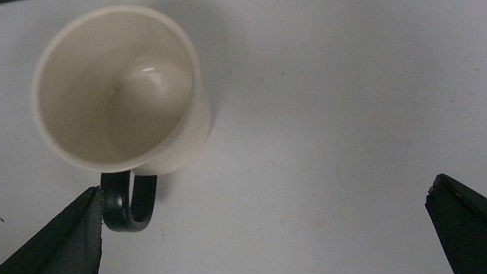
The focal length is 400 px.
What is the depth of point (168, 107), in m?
0.293
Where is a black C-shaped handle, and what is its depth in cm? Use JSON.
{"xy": [121, 217], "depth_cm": 21.4}
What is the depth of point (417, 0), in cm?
29.7
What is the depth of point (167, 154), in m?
0.215
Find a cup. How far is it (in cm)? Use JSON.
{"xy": [121, 104], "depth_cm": 29.7}
